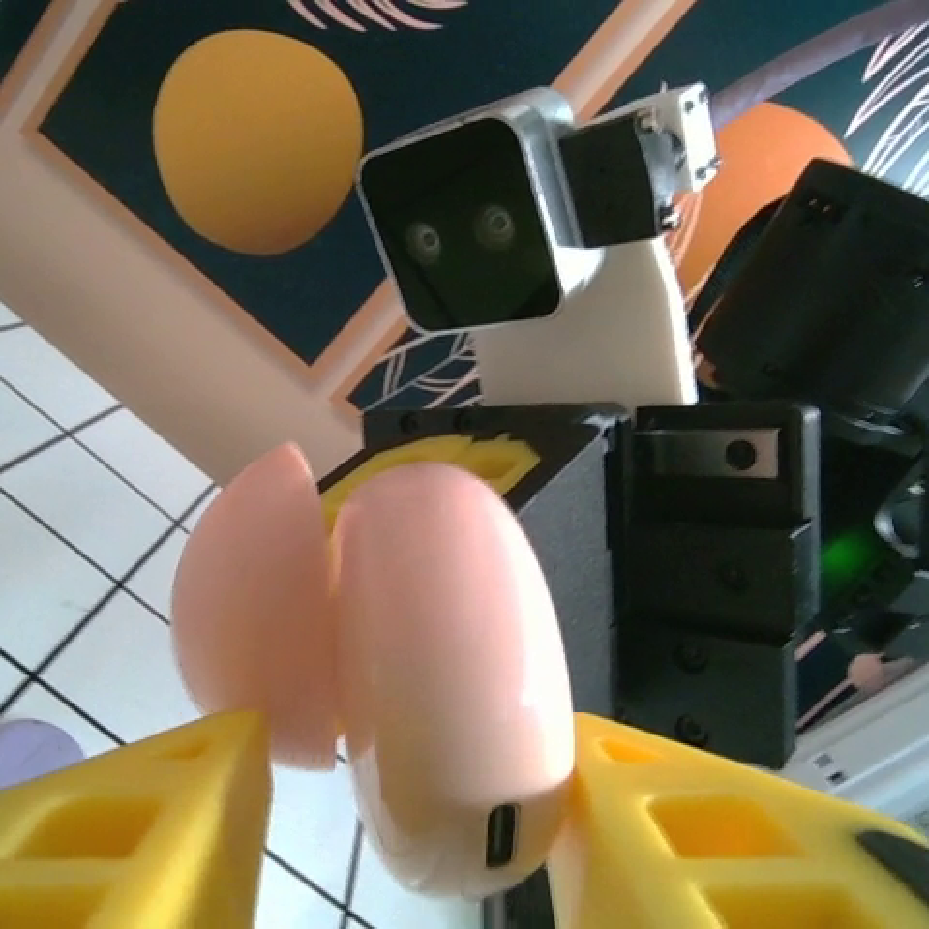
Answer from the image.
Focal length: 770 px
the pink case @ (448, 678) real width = 51 mm.
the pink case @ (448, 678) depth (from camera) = 72 mm.
